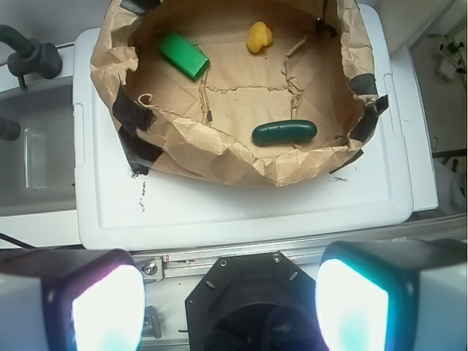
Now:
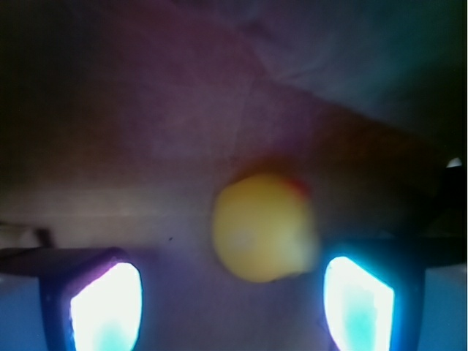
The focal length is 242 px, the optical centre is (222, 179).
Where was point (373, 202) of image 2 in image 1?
[293, 32]
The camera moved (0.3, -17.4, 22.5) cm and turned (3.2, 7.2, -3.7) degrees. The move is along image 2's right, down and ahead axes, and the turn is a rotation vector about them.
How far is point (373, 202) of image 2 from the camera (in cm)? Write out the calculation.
Match in image 1: (293, 32)
Lens distortion: too large to triangulate
Depth ≈ 9.3 cm
